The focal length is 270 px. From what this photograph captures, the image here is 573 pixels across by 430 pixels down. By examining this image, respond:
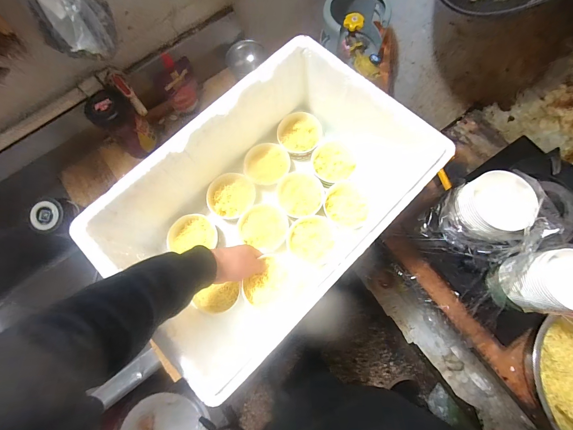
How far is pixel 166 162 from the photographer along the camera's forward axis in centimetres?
45.5

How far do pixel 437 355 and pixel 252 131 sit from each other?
111.4cm

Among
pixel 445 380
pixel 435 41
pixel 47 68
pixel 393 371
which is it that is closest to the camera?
pixel 47 68

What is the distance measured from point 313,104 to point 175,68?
331 millimetres

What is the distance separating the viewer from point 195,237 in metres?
0.587

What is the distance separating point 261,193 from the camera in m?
0.595

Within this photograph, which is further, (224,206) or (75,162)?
(75,162)

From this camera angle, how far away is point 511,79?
2.260 ft

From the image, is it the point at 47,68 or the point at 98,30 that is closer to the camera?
the point at 98,30

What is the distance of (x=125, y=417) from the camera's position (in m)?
0.951

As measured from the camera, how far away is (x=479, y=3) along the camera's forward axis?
0.523m

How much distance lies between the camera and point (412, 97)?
99.2 centimetres

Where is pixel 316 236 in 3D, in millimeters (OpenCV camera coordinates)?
(65, 46, 579)

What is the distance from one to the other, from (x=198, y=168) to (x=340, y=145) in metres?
0.311

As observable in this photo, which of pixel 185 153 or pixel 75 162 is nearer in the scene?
pixel 185 153

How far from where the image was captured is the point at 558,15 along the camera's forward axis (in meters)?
0.541

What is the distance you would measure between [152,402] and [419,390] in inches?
44.07

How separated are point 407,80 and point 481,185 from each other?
601mm

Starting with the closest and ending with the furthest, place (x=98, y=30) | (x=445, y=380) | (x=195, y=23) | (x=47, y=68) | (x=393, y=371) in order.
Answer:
(x=98, y=30) < (x=47, y=68) < (x=195, y=23) < (x=445, y=380) < (x=393, y=371)

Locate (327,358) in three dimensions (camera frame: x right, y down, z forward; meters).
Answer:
(0.187, 0.656, 1.239)

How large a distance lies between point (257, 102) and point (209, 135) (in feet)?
0.373

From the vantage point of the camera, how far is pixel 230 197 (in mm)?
599

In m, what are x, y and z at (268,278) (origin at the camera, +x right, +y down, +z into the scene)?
(-0.034, 0.119, 0.508)
